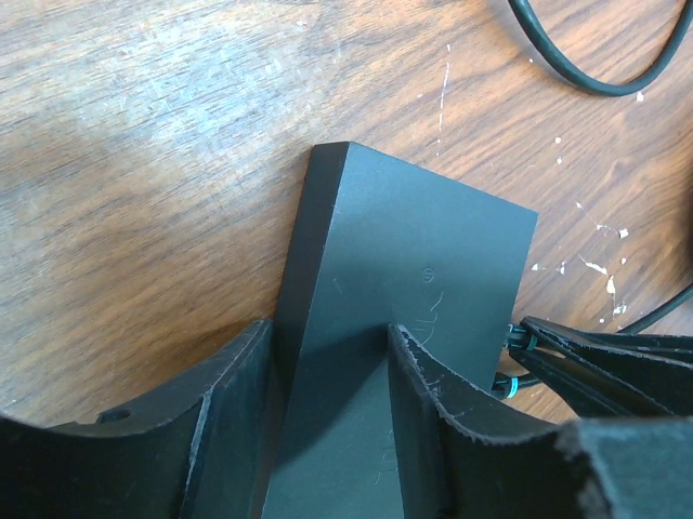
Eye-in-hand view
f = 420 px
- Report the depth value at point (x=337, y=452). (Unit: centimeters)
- 14.8 centimeters
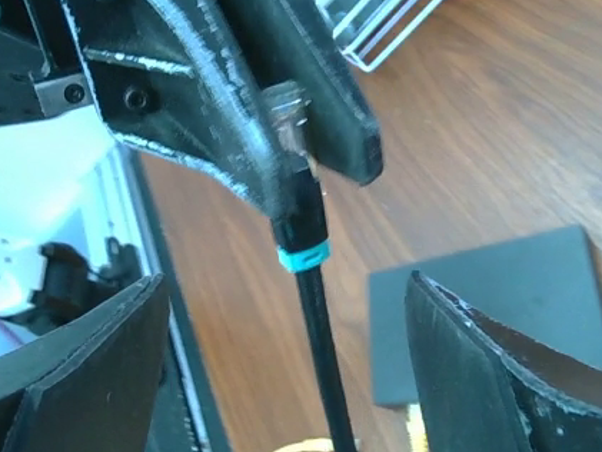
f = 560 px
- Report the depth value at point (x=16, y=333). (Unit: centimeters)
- 53.9 centimeters
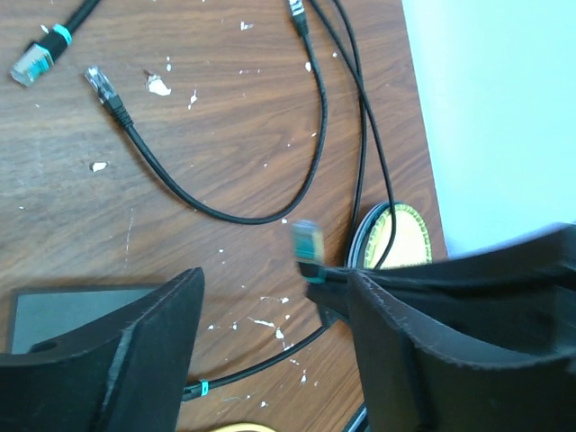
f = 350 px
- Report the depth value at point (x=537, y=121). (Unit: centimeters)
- 55.2 centimeters
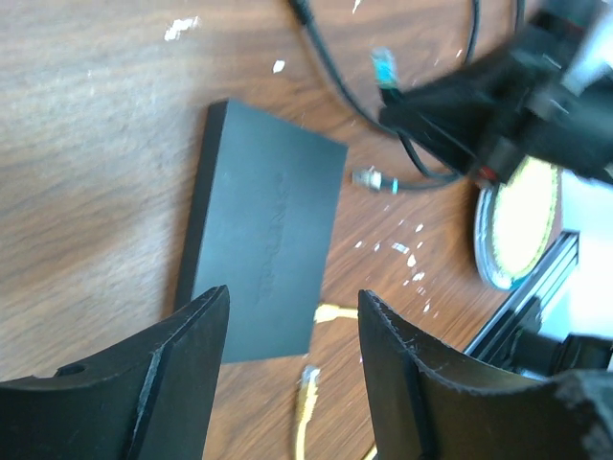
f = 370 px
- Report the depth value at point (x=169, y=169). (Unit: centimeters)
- 22.0 centimeters
